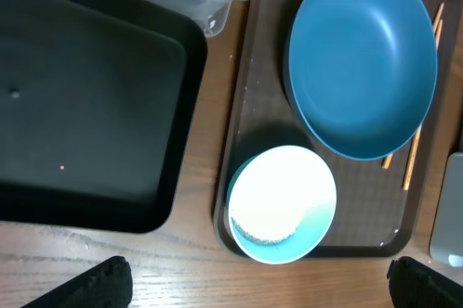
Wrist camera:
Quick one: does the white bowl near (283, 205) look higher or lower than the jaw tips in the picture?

higher

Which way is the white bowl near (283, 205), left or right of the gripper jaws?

right

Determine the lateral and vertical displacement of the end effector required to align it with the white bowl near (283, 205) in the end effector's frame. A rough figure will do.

right 26 millimetres, down 114 millimetres

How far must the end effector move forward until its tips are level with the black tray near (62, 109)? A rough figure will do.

around 176 millimetres

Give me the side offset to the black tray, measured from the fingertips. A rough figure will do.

left 165 millimetres

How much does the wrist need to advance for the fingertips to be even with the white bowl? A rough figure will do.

around 212 millimetres

